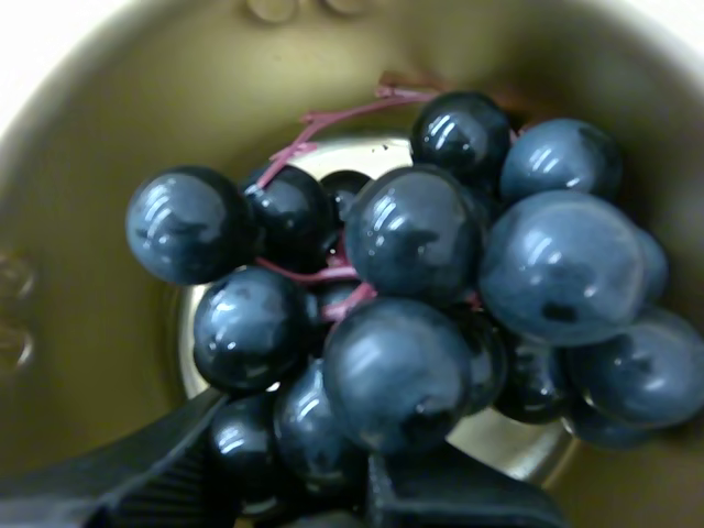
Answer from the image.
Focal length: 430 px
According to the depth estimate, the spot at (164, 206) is 3.1 inches from the camera.
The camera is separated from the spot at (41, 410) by 4.1 inches.
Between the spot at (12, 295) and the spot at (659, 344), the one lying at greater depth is the spot at (12, 295).
